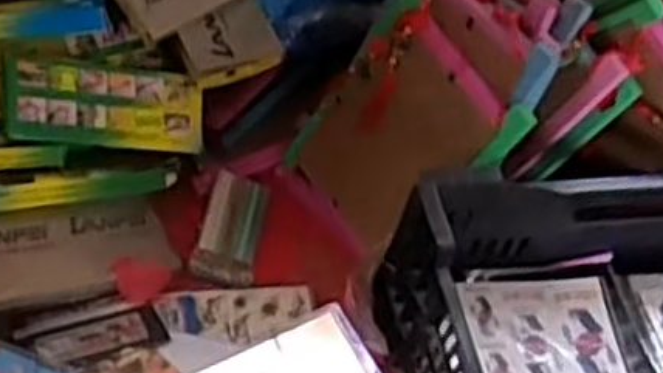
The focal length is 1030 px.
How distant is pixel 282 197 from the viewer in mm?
993

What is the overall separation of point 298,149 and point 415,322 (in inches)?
9.03

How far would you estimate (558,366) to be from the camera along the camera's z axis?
867 millimetres

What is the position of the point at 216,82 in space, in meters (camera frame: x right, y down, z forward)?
(-0.103, -0.092, 0.917)

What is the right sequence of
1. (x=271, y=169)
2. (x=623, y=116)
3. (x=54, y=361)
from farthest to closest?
(x=271, y=169)
(x=623, y=116)
(x=54, y=361)

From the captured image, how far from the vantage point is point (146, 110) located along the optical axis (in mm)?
897

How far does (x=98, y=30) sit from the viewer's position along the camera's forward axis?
2.863 feet

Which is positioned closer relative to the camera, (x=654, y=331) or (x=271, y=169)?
(x=654, y=331)

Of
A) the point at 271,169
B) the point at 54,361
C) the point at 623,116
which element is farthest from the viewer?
the point at 271,169

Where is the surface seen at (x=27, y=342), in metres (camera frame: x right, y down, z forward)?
(-0.248, 0.128, 0.822)

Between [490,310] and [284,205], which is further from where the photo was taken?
[284,205]

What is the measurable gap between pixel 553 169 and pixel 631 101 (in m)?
0.09

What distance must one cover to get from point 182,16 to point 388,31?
7.07 inches

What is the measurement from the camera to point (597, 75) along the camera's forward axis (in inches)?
34.43

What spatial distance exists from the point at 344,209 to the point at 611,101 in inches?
9.58

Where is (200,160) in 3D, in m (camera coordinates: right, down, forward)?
(-0.123, -0.025, 0.969)

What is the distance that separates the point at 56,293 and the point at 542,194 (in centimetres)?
40.4

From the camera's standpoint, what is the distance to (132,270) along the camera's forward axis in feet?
2.87

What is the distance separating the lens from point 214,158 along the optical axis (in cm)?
97.6

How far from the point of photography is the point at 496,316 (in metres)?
0.88

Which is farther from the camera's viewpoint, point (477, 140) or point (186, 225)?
point (186, 225)

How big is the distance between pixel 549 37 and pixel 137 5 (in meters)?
0.34

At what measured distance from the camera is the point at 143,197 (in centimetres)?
93.3
